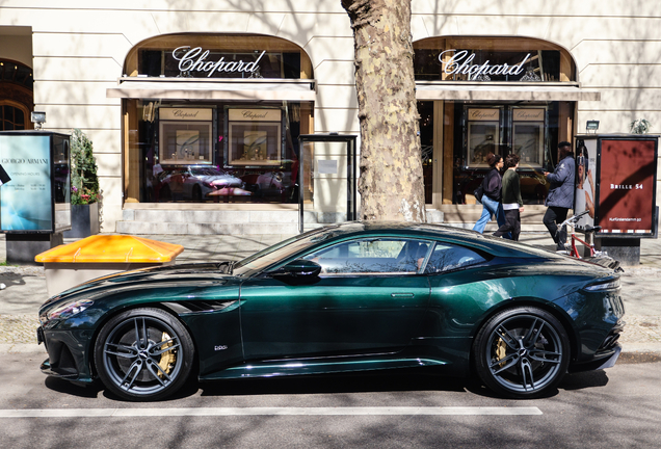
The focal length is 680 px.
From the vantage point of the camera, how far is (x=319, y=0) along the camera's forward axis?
48.6ft

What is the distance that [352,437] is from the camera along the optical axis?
13.5 feet

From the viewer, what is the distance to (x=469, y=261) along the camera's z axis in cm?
498

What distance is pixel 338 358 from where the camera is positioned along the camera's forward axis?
4.77 metres

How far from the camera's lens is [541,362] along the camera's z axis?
4.89 m

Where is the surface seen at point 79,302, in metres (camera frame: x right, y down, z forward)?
(-1.77, 0.55, 4.78)

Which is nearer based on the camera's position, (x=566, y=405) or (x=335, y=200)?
(x=566, y=405)

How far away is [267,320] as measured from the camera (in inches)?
185

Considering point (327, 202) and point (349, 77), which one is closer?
point (327, 202)

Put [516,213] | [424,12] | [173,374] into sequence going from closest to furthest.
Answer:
[173,374]
[516,213]
[424,12]

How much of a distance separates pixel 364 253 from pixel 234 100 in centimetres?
1046

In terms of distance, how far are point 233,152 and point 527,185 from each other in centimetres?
663

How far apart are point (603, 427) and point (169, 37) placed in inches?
510

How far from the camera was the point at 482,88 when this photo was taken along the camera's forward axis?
14977mm

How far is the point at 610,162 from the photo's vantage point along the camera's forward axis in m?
10.2

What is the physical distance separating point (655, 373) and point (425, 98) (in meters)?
9.76

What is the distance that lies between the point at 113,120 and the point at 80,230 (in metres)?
2.55

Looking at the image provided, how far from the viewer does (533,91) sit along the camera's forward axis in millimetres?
14688

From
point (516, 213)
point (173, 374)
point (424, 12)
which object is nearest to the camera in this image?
point (173, 374)

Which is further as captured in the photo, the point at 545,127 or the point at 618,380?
the point at 545,127

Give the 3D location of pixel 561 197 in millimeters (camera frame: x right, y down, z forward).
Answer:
(3505, -402, 10289)

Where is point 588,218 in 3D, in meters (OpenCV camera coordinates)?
(4.03, -0.09, 10.59)

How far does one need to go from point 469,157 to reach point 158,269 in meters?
10.9
